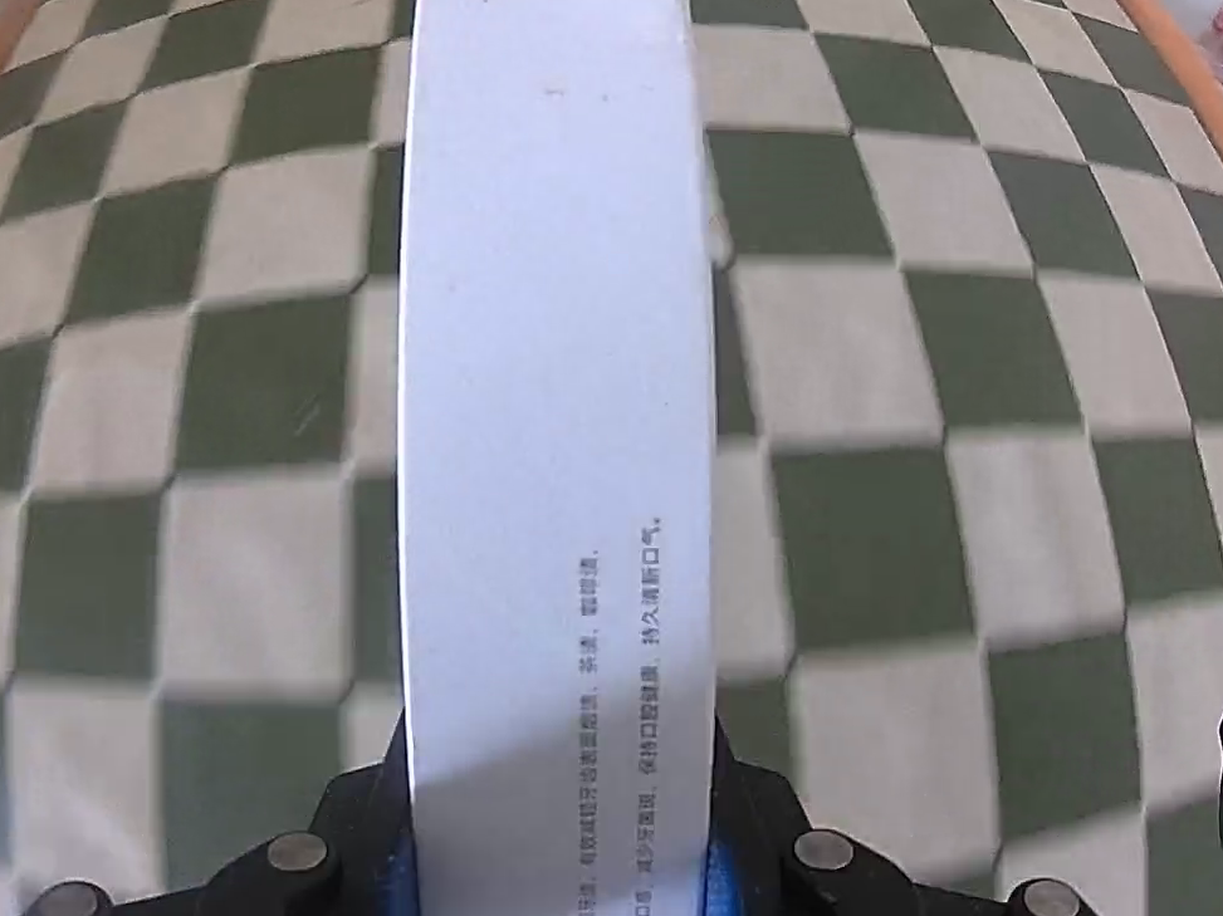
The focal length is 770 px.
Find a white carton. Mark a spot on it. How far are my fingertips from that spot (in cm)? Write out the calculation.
Where the fingertips would meet: pixel (547, 704), depth ≈ 13.1 cm
White carton: pixel (558, 344), depth ≈ 8.6 cm
Forward = object depth - fingertip depth = 8.6 - 13.1 = -4.5 cm
Right of the fingertips ≈ 0.1 cm
Down from the fingertips ≈ -5.3 cm
Total distance = sqrt(forward^2 + right^2 + down^2) = sqrt((-4.5)^2 + 0.1^2 + (-5.3)^2) = 7.0 cm
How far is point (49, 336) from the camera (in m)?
0.315
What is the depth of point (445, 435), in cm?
8.7
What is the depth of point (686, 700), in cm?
8.7
